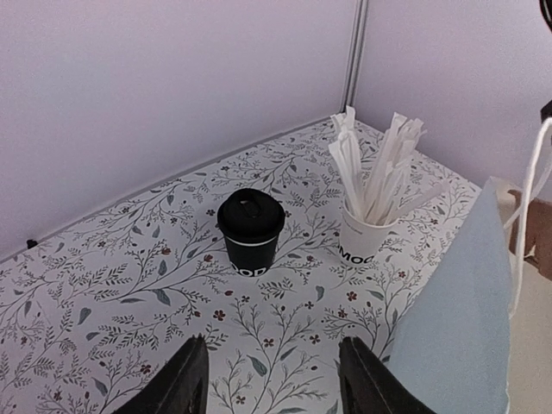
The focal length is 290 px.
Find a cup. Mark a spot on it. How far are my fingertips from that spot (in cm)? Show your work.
Where the fingertips would meet: at (274, 351), depth ≈ 9.4 cm
Cup: at (250, 217), depth ≈ 36.9 cm
Ahead = object depth - fingertip depth = 36.9 - 9.4 = 27.5 cm
Right of the fingertips ≈ -2.9 cm
Down from the fingertips ≈ -3.3 cm
Straight-line distance = sqrt(ahead^2 + right^2 + down^2) = sqrt(27.5^2 + (-2.9)^2 + (-3.3)^2) = 27.8 cm
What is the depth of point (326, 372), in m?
0.330
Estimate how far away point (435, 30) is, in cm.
62.9
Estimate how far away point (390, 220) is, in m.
0.388
